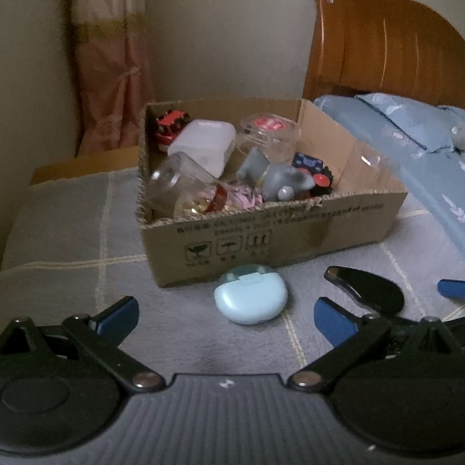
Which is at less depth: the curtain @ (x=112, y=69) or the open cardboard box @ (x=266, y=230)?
The open cardboard box
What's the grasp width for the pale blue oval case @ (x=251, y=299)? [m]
0.058m
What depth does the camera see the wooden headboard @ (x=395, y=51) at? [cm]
89.2cm
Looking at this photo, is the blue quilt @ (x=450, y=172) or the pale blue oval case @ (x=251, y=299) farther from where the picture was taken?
The blue quilt
